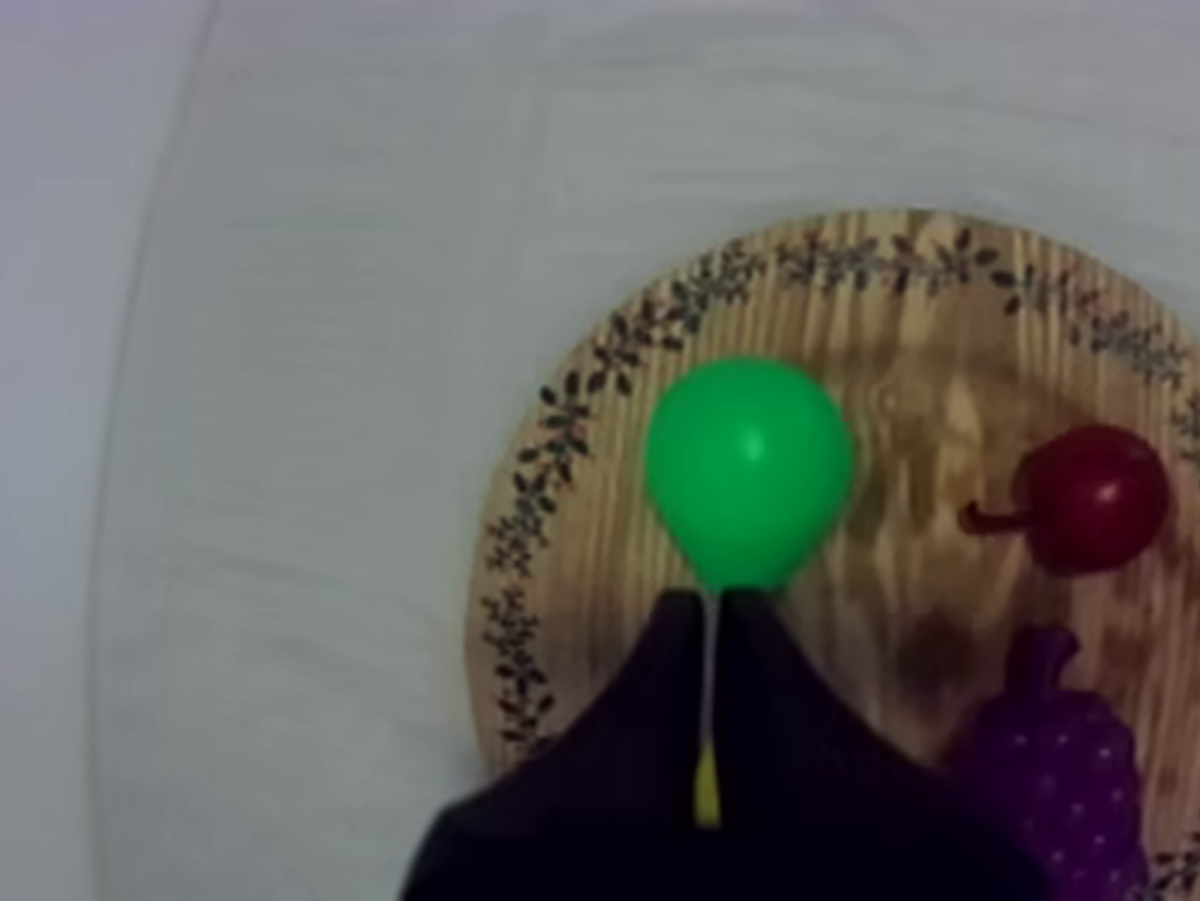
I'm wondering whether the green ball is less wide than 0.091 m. yes
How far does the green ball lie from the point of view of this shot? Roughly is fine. 0.29 m
